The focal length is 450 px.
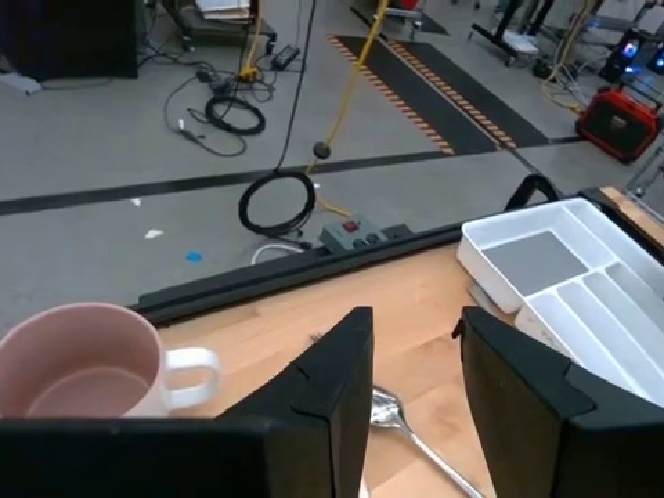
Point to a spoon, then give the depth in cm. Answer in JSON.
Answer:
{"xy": [394, 414], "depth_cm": 39.8}

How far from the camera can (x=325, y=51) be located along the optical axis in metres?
3.153

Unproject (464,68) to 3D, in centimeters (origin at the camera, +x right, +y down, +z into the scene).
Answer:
(110.2, -150.3, 363.9)

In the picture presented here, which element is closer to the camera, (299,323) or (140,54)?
(299,323)

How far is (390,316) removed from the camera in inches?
19.20

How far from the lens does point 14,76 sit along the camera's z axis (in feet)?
6.987

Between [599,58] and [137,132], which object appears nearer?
[137,132]

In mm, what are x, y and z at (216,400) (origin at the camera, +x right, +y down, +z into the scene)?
(-95, 126, 381)

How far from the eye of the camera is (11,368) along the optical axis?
298 millimetres

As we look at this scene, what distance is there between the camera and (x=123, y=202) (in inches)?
68.68

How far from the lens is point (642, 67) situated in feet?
12.937

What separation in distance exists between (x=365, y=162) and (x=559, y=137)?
1.770 m

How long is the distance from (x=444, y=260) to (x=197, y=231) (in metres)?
1.321

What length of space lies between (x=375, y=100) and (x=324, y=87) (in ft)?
1.081

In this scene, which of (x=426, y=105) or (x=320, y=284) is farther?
(x=426, y=105)

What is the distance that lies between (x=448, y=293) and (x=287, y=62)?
2.631m

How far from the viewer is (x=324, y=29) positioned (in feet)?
11.233

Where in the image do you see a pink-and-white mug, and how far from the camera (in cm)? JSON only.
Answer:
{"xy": [71, 365], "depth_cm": 33.9}

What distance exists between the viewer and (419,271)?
546 mm
